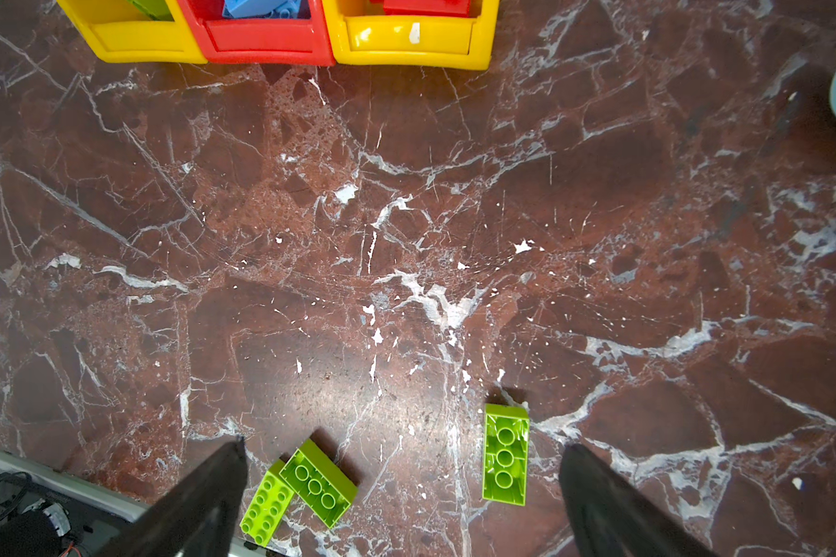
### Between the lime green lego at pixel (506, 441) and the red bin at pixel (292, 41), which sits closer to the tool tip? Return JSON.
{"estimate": "lime green lego"}

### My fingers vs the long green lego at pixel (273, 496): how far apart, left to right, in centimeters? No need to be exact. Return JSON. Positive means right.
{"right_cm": -11}

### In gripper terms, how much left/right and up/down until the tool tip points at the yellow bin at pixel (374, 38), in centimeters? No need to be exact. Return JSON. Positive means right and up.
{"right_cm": -1, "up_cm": 13}

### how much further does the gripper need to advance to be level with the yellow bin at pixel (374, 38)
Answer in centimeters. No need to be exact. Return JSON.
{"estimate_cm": 22}

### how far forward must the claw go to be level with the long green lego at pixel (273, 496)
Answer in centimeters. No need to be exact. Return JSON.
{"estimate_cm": 12}

